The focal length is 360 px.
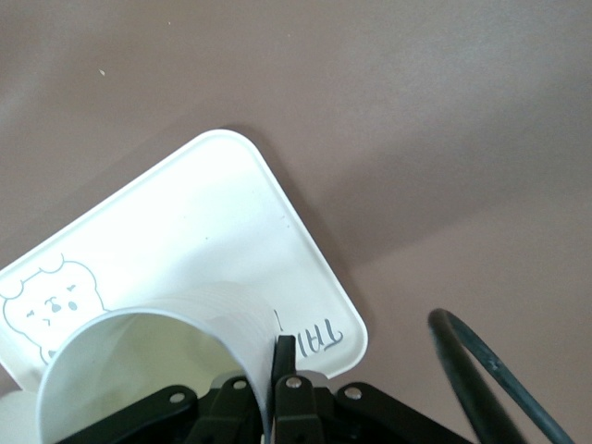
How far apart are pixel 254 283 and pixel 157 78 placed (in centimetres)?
17.7

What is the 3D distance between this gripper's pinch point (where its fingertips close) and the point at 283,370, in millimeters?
35

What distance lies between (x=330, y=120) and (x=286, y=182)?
2.26 inches

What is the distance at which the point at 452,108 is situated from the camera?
0.256 metres

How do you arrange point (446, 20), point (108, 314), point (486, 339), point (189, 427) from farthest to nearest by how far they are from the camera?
point (486, 339) > point (446, 20) > point (108, 314) > point (189, 427)

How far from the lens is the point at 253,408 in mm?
109

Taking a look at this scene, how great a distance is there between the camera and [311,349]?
0.306 meters

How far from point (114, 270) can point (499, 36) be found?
0.348 metres

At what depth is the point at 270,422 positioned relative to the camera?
0.117m

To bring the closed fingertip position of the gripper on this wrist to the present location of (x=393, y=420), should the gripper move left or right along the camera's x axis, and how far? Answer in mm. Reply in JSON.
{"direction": "right", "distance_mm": 37}

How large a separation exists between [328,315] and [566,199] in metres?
0.201

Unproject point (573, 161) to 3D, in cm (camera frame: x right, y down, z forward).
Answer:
(20.0, -4.5, 25.7)

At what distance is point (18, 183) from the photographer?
29.9cm

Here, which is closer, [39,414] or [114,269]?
[39,414]

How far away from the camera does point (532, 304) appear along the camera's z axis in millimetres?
282

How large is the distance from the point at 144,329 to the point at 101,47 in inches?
8.64

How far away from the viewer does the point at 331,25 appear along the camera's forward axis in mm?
252

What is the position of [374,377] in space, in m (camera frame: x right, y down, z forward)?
(0.066, 0.134, 0.309)

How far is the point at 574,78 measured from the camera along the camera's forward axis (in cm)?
24.5

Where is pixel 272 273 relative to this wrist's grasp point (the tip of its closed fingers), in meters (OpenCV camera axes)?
(-0.010, -0.019, 0.130)

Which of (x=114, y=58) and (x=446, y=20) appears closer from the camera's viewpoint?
(x=446, y=20)

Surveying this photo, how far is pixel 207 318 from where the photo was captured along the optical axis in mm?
135

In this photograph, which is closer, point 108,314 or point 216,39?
point 108,314

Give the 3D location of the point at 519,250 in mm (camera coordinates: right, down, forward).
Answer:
(171, 21, 274)

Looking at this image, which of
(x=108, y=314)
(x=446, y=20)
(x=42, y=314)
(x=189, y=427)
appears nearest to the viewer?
(x=189, y=427)

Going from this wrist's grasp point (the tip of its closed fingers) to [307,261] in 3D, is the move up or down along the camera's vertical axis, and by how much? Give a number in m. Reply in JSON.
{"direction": "up", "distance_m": 0.029}

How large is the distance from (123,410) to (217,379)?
1.25 inches
